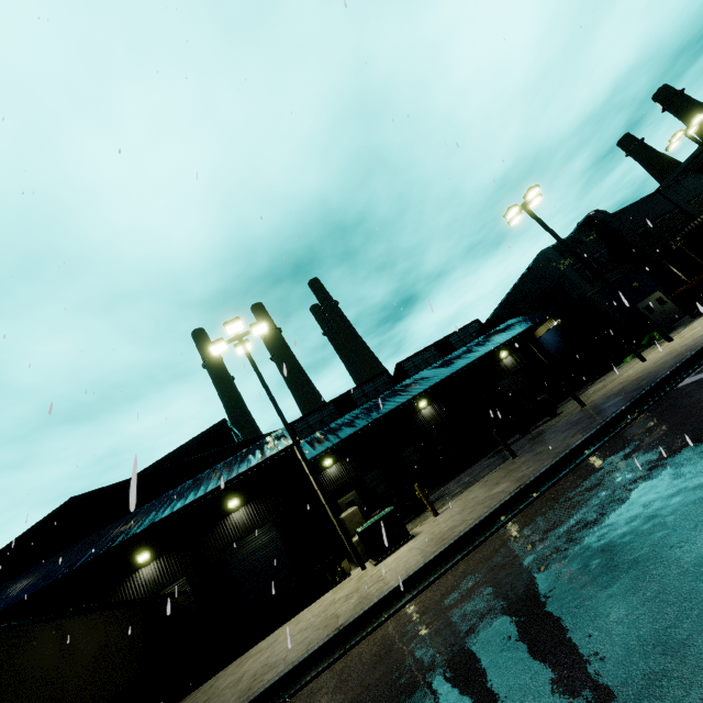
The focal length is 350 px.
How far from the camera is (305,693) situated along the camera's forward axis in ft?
19.1

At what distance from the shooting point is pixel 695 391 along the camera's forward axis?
7820 mm

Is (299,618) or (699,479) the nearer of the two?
(699,479)

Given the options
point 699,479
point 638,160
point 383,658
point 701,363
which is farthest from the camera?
point 638,160

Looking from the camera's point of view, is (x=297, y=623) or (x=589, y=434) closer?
(x=589, y=434)

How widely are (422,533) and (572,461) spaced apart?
4.90 metres

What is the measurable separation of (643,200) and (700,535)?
40.9 m

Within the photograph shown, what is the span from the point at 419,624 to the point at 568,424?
9.87m

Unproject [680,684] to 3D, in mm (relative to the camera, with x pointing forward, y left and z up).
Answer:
(2250, -2106, -2134)

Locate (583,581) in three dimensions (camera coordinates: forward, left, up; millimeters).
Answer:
(3908, -2583, -2559)

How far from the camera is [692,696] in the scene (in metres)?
2.14

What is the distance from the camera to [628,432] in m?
8.14

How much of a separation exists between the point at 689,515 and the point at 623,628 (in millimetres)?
1725

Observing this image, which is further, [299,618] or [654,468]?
[299,618]

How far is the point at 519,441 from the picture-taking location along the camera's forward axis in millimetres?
18875

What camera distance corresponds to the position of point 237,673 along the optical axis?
8.82 metres

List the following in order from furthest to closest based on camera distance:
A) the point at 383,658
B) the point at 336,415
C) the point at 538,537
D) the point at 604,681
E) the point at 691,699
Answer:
1. the point at 336,415
2. the point at 538,537
3. the point at 383,658
4. the point at 604,681
5. the point at 691,699

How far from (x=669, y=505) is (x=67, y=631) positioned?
570 inches

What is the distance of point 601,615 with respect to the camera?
3.26 m

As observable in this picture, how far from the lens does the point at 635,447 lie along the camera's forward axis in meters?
6.90

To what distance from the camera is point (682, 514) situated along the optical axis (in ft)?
12.8

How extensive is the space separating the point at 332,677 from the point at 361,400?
89.7ft

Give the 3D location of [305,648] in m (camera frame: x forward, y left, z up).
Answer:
(7.14, 0.93, -6.04)
